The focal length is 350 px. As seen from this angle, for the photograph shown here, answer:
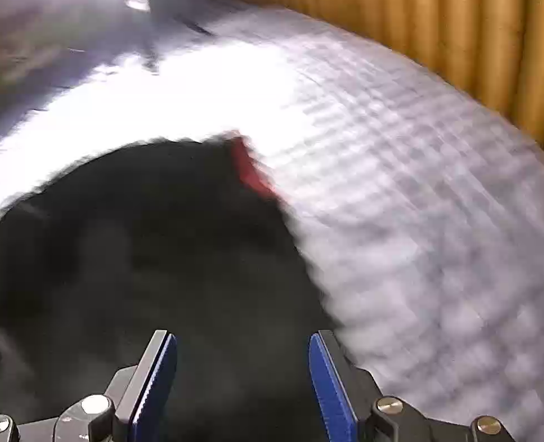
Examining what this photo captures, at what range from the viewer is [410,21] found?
359mm

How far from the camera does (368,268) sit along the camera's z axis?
205mm

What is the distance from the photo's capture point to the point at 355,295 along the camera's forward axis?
196mm

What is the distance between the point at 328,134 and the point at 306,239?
115mm

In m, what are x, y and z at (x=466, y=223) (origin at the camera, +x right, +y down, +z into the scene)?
(0.134, -0.001, 0.211)

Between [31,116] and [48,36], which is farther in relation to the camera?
[48,36]

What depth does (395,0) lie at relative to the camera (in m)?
0.36

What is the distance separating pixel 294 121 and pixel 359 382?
272 millimetres

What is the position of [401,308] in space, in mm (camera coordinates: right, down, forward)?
(75, 49, 184)

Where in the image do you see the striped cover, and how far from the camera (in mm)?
(492, 309), 169 mm

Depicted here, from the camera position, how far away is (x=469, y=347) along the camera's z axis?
0.16 m

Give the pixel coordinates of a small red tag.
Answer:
[249, 169]

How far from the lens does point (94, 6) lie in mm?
899

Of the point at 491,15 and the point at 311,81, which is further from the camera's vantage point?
the point at 311,81

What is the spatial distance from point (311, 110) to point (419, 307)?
0.22 metres

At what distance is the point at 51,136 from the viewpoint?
446mm

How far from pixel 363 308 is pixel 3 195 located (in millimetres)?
466

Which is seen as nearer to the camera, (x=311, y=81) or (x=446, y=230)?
(x=446, y=230)

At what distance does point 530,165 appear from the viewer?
0.23 meters
